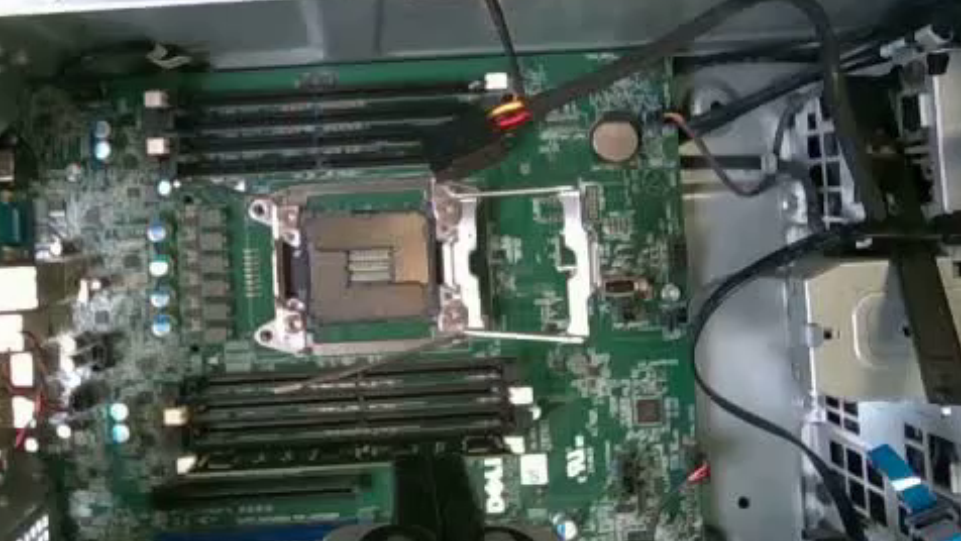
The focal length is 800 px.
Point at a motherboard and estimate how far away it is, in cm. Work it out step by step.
Position in the image: (301, 309)
Endpoints: (48, 328), (685, 302)
Span in the image = √((685 − 48)² + (328 − 302)²) = 638 px
True span ≈ 28.6 cm
Depth = focal length × true span / span in the image = 800 × 28.6 / 638 = 35.9 cm
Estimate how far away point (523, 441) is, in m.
0.36
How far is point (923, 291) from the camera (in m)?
0.27
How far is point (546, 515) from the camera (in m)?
0.36
